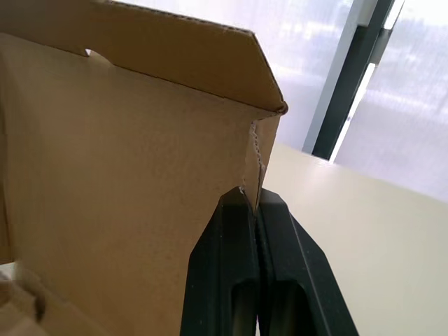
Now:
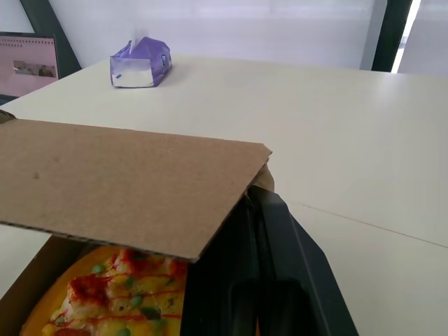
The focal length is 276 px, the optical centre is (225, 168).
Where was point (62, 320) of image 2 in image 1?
out of view
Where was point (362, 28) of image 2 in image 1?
[313, 104]
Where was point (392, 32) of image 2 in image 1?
[336, 115]
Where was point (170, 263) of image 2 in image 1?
out of view
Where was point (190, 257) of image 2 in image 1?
on the gripper
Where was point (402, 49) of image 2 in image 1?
[343, 131]
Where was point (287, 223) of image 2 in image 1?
on the gripper
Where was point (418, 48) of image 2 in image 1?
[357, 134]
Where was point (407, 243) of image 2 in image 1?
out of view
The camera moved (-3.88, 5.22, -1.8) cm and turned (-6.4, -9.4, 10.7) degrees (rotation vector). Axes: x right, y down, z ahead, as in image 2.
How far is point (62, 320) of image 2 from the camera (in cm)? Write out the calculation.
Match in image 1: out of view, so can't triangulate
Depth by eye ≈ 19.4 cm
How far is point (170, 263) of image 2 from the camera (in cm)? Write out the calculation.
Match in image 1: out of view, so can't triangulate
Depth by eye ≈ 21.6 cm
